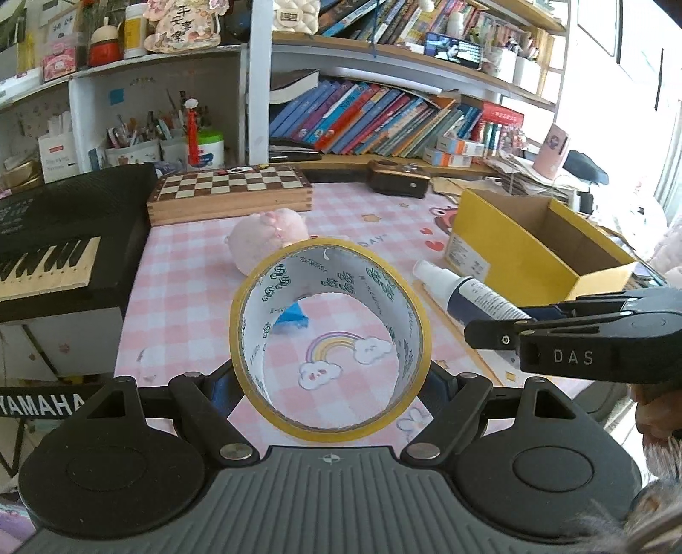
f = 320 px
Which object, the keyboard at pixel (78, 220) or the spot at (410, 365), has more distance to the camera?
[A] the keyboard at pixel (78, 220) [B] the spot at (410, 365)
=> A
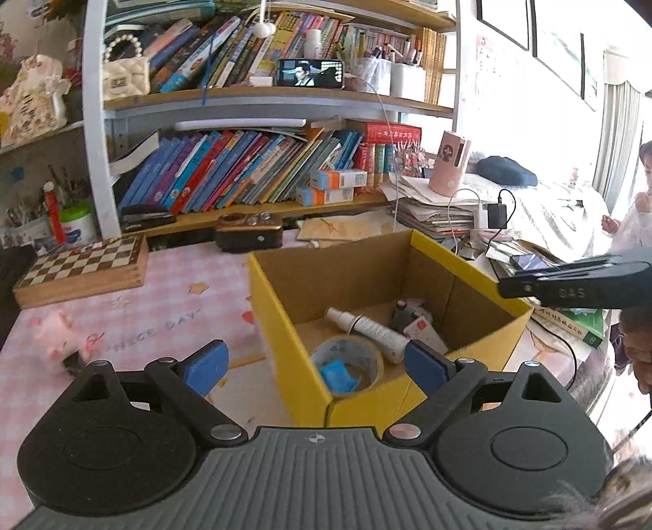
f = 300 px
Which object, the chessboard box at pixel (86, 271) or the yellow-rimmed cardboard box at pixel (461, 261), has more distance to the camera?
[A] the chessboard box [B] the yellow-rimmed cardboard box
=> A
